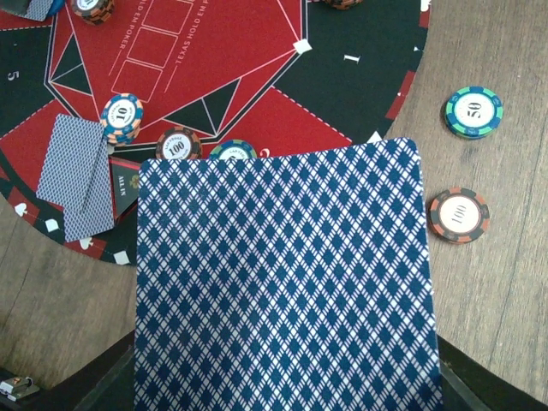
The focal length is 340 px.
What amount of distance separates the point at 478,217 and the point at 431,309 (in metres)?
0.210

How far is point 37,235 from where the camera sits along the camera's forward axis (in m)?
0.320

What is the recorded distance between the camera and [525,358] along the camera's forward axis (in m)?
0.227

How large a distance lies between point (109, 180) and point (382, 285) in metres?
0.296

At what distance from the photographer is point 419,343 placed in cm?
6.3

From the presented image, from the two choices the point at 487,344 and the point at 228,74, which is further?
the point at 228,74

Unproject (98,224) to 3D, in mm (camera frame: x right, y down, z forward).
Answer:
(-162, 15, 300)

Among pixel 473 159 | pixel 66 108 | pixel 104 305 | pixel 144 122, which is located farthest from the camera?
pixel 66 108

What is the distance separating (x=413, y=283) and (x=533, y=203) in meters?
0.241

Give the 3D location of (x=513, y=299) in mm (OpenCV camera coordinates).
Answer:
(167, 64, 235)

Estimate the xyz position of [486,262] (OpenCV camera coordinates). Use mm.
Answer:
(152, 39, 242)

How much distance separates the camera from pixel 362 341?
0.209 ft

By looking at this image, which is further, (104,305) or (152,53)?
(152,53)

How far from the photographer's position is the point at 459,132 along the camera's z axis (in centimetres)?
25.5

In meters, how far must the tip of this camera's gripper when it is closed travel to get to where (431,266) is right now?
0.191

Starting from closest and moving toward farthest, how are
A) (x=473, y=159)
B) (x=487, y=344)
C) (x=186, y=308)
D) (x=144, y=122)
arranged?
(x=186, y=308), (x=487, y=344), (x=473, y=159), (x=144, y=122)

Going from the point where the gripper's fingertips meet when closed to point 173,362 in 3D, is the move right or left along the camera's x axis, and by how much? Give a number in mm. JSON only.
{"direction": "left", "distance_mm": 22}

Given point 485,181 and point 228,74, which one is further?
point 228,74

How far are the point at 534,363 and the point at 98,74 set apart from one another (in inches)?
17.46

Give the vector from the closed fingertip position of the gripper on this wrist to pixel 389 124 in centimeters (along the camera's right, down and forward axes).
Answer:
(8.9, -10.2, 17.4)

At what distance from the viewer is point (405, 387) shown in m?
0.061

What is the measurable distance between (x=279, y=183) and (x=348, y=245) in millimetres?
20

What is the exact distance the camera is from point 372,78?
27.9 cm

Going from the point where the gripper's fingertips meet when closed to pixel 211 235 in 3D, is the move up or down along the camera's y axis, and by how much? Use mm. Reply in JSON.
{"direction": "up", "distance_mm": 29}

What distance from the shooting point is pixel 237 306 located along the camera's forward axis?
0.068 metres

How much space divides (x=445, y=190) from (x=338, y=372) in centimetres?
22.9

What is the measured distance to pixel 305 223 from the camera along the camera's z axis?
0.228 ft
